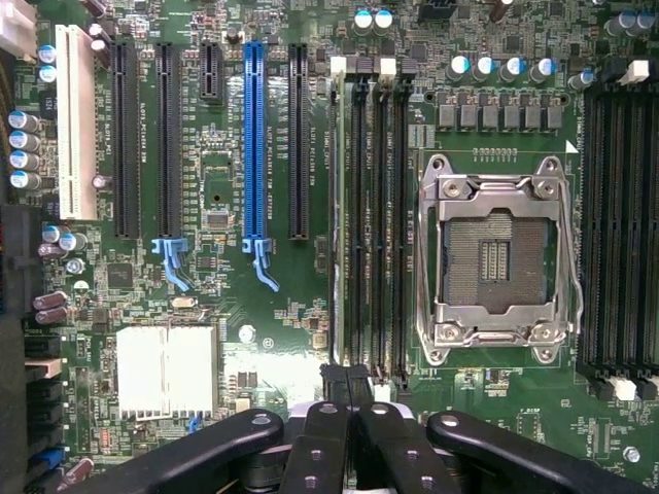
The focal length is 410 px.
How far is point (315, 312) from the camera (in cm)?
19.9
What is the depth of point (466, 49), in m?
0.195
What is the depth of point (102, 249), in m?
0.195
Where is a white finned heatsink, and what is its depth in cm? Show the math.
Position in the image: (166, 365)
Endpoints: (117, 373), (217, 373)
Size in pixels = 217 - 117 = 100 px
True size ≈ 4.6 cm
Distance = focal length * true size / size in pixels = 410 * 4.6 / 100 = 18.9 cm
